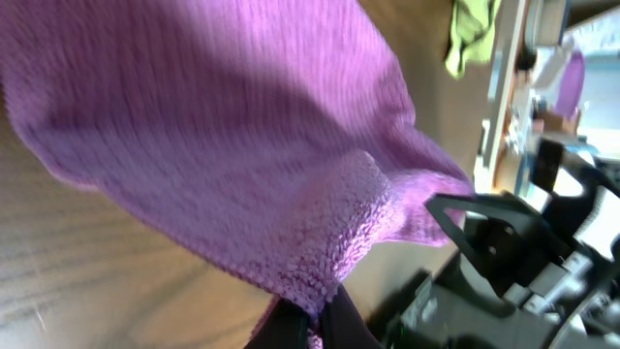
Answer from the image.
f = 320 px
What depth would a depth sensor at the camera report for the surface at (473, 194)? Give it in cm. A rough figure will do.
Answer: About 27 cm.
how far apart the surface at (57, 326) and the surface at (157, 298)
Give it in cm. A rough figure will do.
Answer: About 5 cm.
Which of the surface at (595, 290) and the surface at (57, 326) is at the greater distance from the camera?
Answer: The surface at (595, 290).
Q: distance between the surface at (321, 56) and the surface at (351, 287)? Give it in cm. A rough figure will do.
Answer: About 26 cm.
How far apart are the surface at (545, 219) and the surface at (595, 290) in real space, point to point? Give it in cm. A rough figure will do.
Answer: About 6 cm.
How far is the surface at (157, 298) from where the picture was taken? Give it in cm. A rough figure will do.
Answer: About 18 cm.
